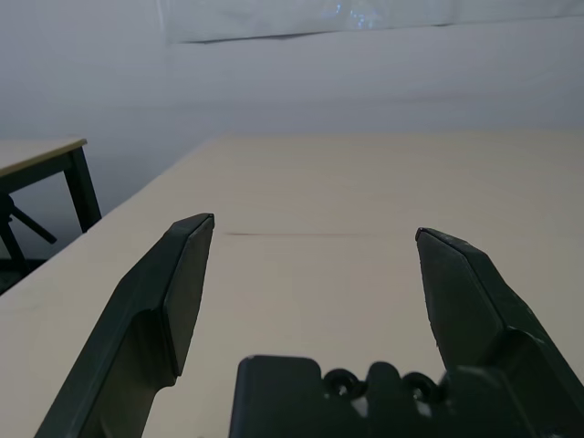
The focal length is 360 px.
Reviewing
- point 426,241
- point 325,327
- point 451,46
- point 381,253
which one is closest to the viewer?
point 426,241

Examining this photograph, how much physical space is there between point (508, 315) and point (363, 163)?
564 millimetres

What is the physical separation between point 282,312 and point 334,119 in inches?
33.77

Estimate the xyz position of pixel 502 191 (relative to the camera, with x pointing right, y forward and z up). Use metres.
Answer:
(0.271, 0.460, 0.036)

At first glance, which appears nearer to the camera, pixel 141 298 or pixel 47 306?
pixel 141 298

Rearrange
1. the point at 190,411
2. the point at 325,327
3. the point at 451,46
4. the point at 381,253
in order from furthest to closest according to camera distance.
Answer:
the point at 451,46, the point at 381,253, the point at 325,327, the point at 190,411

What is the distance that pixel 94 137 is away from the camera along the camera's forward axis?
1.25 m

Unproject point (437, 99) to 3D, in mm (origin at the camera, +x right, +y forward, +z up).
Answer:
(398, 973, 324)

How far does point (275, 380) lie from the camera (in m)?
0.06

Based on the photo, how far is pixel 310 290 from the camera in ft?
1.02

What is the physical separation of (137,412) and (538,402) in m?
0.08

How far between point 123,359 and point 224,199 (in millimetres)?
474

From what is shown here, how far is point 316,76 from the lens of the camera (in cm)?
101.7

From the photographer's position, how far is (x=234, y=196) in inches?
21.21

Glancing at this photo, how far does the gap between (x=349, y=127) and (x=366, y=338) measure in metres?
0.88

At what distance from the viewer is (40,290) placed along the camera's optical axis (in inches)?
13.91

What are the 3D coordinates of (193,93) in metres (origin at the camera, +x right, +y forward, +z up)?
(-0.297, 1.117, 0.390)

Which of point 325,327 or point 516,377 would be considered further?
point 325,327

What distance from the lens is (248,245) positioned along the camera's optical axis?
0.40 m

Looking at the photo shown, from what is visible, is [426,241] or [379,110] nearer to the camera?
[426,241]

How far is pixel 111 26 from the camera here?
1.08 meters

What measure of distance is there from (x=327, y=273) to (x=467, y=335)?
0.807ft

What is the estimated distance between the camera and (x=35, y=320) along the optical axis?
30.8 centimetres
